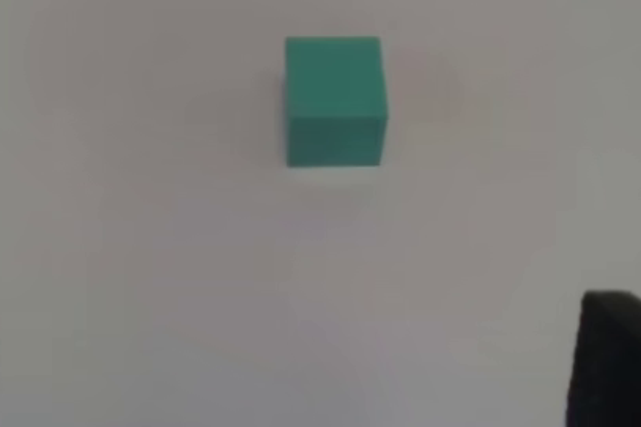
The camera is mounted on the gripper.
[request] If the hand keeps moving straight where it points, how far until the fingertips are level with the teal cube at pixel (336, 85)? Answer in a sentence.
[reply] The forward distance from the fingertips along the approach axis to the teal cube at pixel (336, 85) is 9.1 in.
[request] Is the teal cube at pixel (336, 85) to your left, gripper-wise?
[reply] no
